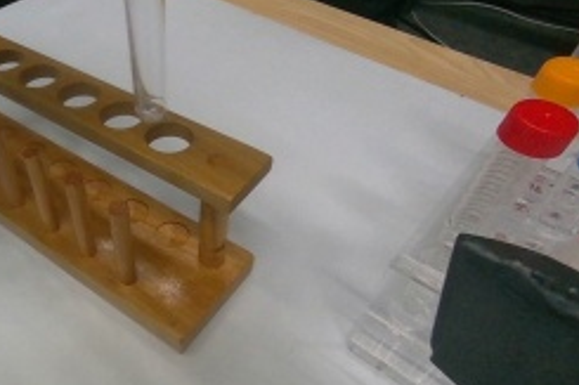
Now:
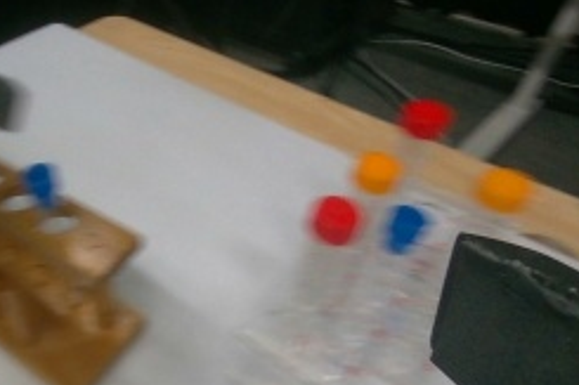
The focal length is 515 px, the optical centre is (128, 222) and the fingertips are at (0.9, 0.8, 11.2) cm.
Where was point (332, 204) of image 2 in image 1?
[537, 107]
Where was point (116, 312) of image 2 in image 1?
[223, 250]
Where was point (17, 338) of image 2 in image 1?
[113, 275]
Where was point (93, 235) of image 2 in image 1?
[215, 155]
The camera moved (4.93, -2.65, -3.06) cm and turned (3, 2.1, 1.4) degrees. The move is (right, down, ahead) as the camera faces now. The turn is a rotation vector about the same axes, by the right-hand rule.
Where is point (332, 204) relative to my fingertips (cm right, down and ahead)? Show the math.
Match in image 1: (537, 107)
Lens distortion: small
Without the rotation = (537, 107) rotated by (-3, -2.1, -1.4) degrees = (501, 128)
Disparity in x = 501 - 332 = 169 px
Pixels from centre = 501 - 128 = 373 px
Depth = (focal length · move right - pixels from centre · move ahead) / disparity = (515 · 4.93 - 373 · (-3.06)) / 169 = (2538.95 - (-1141.38)) / 169 = 3680.33 / 169 = 21.8 cm
Right of the camera = (x - centre x) · depth / focal length = (332 - 128) · 21.8 / 515 = 8.6 cm
Down from the camera = (y - centre y) · depth / focal length = (204 - 222) · 21.8 / 515 = -0.8 cm
Offset = (right, down, depth) - fingertips = (8.6, -0.8, 21.8) - (0.9, 0.8, 11.2) = (7.7, -1.6, 10.6) cm
Would the fingertips close on that exact spot? no
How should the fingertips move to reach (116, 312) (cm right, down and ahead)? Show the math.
Match in image 1: (223, 250)
Lens distortion: small
Without the rotation = (223, 250) rotated by (-3, -2.1, -1.4) degrees = (205, 275)
Disparity in x = 205 - 116 = 89 px
Pixels from centre = 205 - 128 = 77 px
Depth = (focal length · move right - pixels from centre · move ahead) / disparity = (515 · 4.93 - 77 · (-3.06)) / 89 = (2538.95 - (-235.62)) / 89 = 2774.57 / 89 = 31.2 cm
Right of the camera = (x - centre x) · depth / focal length = (116 - 128) · 31.2 / 515 = -0.7 cm
Down from the camera = (y - centre y) · depth / focal length = (312 - 222) · 31.2 / 515 = 5.5 cm
Offset = (right, down, depth) - fingertips = (-0.7, 5.5, 31.2) - (0.9, 0.8, 11.2) = (-1.6, 4.7, 20.0) cm
Would the fingertips close on that exact spot? no
